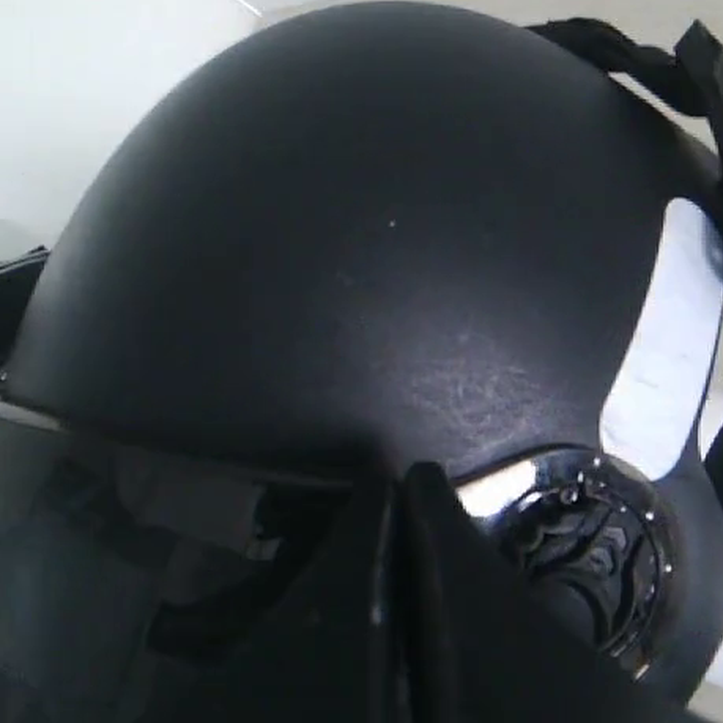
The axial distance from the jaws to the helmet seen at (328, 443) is 6mm.
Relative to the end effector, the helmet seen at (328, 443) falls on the left.
